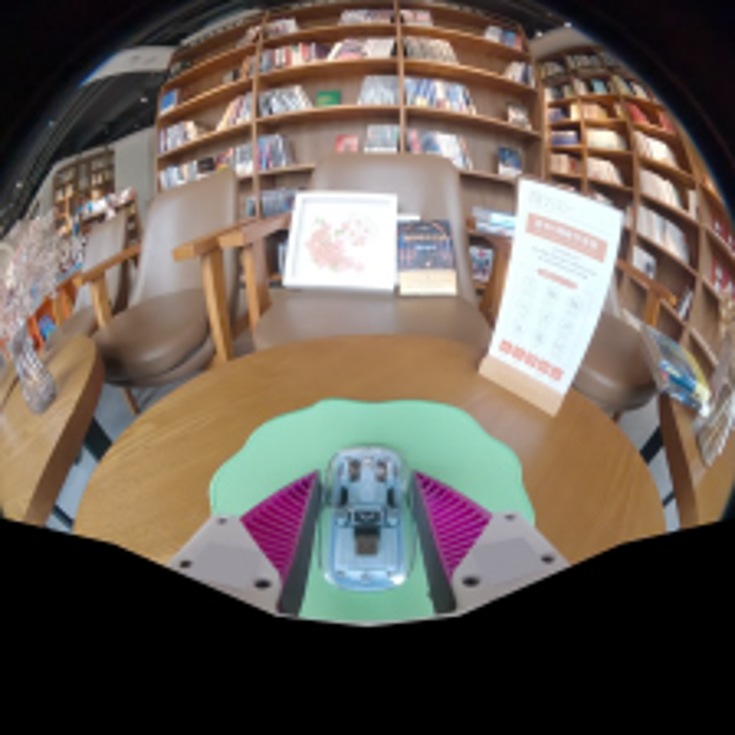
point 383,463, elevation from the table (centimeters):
2.0
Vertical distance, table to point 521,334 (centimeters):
6.0
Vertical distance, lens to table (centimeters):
20.2
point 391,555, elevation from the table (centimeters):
2.1
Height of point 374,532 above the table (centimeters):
2.3
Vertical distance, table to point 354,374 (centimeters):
0.0
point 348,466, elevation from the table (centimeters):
1.9
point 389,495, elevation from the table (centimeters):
2.0
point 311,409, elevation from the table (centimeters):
0.0
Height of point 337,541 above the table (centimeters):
2.1
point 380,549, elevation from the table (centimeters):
2.1
